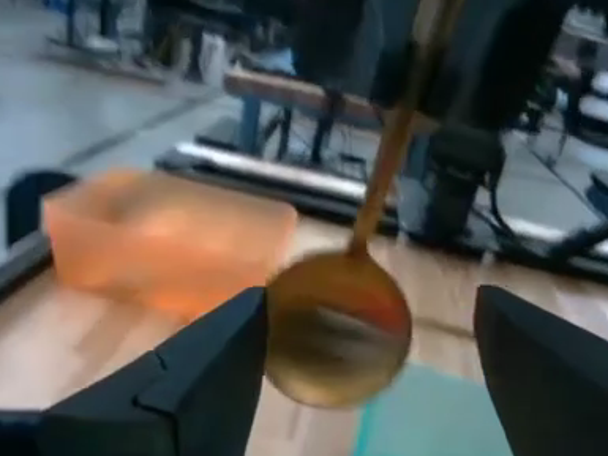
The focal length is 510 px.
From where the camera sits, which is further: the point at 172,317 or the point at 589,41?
the point at 172,317

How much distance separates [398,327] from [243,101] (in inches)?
65.59

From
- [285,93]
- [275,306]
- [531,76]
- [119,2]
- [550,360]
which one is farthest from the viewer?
[119,2]

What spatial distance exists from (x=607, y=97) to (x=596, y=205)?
2.71 meters

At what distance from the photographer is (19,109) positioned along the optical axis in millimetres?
3700

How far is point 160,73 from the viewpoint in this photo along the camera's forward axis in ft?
18.04

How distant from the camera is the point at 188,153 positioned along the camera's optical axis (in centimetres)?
73.4

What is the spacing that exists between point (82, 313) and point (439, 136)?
0.42 meters

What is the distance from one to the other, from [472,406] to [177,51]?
606.7 centimetres

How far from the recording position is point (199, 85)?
5.29m

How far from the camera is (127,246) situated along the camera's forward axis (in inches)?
15.65

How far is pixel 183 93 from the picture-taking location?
196.34 inches

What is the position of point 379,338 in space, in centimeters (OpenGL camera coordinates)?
(1.8, -2.5, -11.8)

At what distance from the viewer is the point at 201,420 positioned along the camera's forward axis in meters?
0.07

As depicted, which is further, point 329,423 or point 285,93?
point 285,93

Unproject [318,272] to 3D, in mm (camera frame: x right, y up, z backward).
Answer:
(3, -10, -117)

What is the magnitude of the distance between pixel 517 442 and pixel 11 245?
535 millimetres

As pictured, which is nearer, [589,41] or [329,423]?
[589,41]

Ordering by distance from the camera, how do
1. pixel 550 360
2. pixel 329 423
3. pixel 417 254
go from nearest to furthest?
pixel 550 360
pixel 329 423
pixel 417 254

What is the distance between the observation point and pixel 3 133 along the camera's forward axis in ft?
10.50

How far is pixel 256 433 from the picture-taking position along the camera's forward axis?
32.0 cm

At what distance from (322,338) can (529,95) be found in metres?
0.10

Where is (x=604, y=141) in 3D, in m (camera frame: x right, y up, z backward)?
(0.104, 0.030, -0.171)
